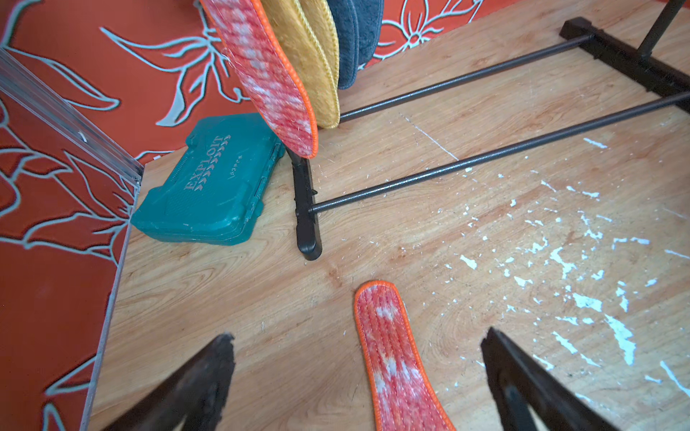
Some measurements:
Question: In the image, to move the mottled red-white insole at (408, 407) to the green tool case at (207, 205), is the direction down or up?
Answer: up

Question: Can you tell whether the green tool case at (207, 205) is farther from the camera or closer to it than the mottled red-white insole?
Answer: farther

Question: Pretend the robot grabs the mottled red-white insole and brings it to the green tool case at (207, 205). Does the gripper carry it left or right in the frame?
Answer: left

